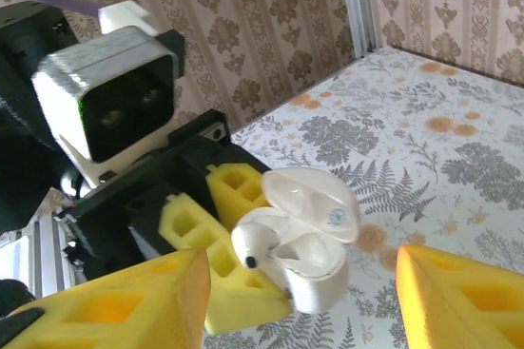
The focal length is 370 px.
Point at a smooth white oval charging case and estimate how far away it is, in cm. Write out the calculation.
Position in the image: (313, 214)
Opposite edges: (262, 181), (348, 277)
Span in pixels = √((348 - 262)² + (277 - 181)²) = 129 px
True span ≈ 5.1 cm
Distance from the camera = focal length × true span / span in pixels = 370 × 5.1 / 129 = 14.6 cm
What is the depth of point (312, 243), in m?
0.135
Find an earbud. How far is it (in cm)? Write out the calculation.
Position in the image: (254, 238)
Opposite edges: (237, 258), (265, 225)
Span in pixels = √((265 - 237)² + (258 - 225)²) = 43 px
True span ≈ 1.4 cm
Distance from the camera = focal length × true span / span in pixels = 370 × 1.4 / 43 = 12.0 cm
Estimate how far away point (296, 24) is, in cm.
80.2
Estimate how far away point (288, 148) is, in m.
0.643
